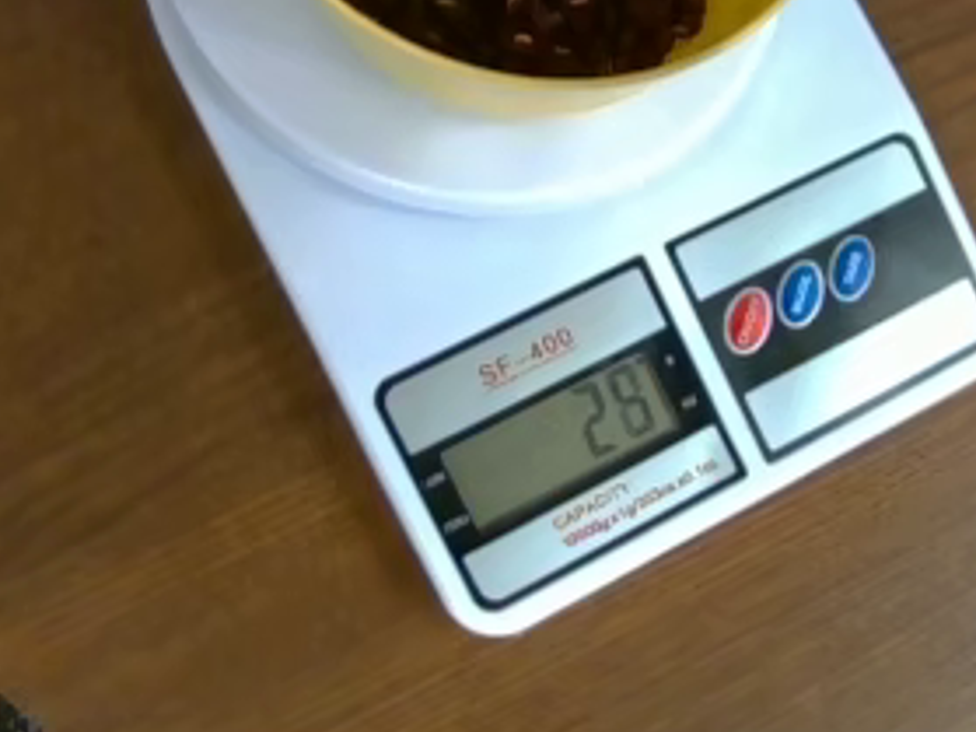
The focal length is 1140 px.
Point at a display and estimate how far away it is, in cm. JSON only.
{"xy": [599, 422], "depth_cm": 25.5}
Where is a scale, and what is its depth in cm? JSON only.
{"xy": [638, 299], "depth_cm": 25.8}
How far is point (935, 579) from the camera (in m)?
0.28
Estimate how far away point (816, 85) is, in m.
0.27
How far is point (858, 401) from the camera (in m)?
0.27
